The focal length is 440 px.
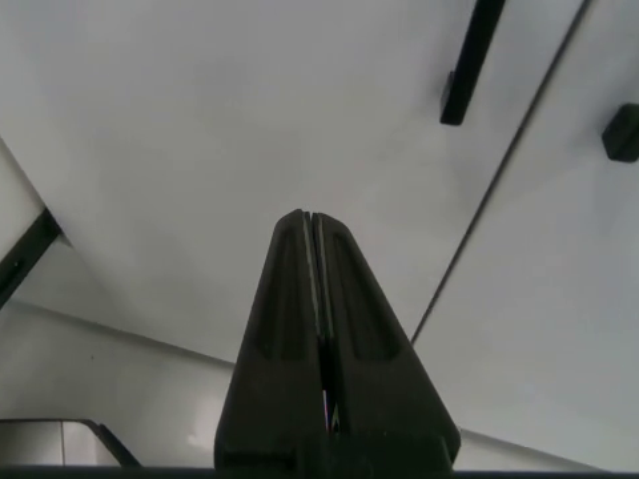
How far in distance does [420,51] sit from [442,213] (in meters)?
0.110

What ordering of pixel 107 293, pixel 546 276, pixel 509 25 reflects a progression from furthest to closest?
pixel 107 293 > pixel 546 276 > pixel 509 25

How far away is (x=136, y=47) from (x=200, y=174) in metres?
0.101

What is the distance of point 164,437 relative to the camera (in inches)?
23.86

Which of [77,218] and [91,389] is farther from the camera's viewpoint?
[91,389]

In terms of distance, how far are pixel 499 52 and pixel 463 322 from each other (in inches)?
9.53

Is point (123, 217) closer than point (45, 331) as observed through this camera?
Yes

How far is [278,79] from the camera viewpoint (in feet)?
0.785

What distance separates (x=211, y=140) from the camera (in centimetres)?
28.8

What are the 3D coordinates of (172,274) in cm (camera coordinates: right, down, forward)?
(-16.0, 3.8, 45.9)

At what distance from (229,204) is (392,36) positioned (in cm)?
17.9

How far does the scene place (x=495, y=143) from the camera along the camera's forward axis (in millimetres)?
238

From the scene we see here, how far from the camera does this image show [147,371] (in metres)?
0.656

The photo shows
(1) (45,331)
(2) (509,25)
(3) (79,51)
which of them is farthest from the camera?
(1) (45,331)

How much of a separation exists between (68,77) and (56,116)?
0.046 m

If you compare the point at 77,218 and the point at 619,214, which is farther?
the point at 77,218

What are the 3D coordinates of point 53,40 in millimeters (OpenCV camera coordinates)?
(-160, -120, 246)

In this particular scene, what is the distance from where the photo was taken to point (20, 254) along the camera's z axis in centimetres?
40.7

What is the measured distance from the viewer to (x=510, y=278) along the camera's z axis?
32.1 cm

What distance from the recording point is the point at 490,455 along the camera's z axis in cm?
60.9

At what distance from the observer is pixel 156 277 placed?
47.5 centimetres

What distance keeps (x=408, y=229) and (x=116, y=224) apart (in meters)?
0.274

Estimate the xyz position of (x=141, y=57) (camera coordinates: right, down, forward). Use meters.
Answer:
(-0.104, -0.107, 0.245)
